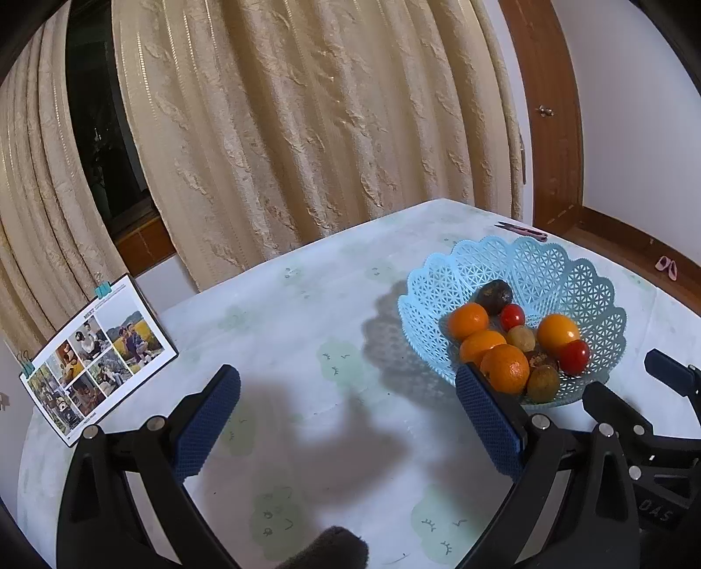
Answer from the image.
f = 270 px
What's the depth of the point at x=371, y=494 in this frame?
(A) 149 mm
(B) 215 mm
A
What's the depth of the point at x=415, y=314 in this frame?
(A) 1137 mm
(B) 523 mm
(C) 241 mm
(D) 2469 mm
C
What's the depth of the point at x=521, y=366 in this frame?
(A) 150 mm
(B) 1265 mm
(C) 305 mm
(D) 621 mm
A
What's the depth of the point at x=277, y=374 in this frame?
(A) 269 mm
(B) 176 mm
A
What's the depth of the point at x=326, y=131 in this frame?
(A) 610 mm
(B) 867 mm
A
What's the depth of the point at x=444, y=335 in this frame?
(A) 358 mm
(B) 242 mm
B
